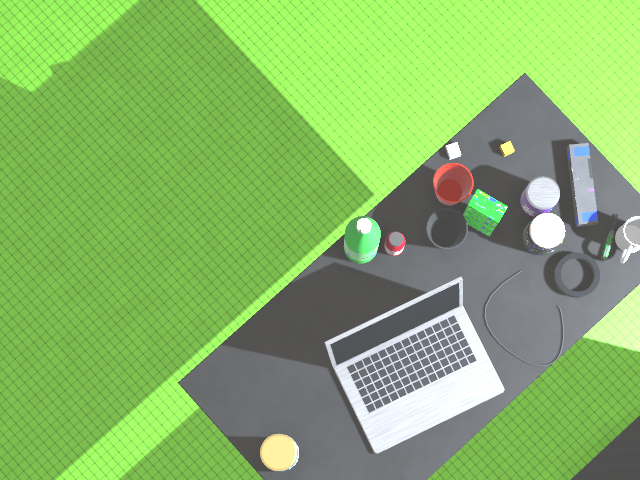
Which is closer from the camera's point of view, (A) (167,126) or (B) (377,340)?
(B) (377,340)

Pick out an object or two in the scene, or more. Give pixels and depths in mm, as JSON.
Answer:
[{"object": "laptop", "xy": [413, 367], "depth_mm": 3595}, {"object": "bottle", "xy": [361, 239], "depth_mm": 3418}]

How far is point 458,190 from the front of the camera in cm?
366.2

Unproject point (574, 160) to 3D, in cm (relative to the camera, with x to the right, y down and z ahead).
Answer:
(56.6, -17.7, 364.0)

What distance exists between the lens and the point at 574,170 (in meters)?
3.637

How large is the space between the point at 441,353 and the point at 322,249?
0.994 meters

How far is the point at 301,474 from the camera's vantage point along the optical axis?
11.721 ft

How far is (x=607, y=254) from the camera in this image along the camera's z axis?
11.918 ft

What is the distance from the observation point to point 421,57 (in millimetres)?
4613

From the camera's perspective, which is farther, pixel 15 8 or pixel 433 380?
pixel 15 8

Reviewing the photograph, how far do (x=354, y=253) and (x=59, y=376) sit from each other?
4.245 feet

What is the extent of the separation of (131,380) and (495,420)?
1000 mm

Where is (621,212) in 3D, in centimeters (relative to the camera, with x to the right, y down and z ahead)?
(67.4, -6.1, 365.8)

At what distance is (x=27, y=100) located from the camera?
15.081 ft

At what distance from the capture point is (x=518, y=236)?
11.976 ft

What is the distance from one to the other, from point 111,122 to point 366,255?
51.74 inches

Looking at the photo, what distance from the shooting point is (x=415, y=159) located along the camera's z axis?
14.991ft

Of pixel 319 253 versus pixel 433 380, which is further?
pixel 319 253
